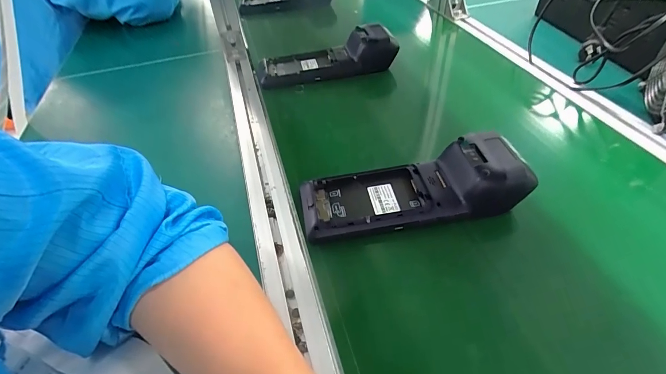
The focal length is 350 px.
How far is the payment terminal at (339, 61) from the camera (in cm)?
56.7
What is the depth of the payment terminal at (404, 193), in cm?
35.7
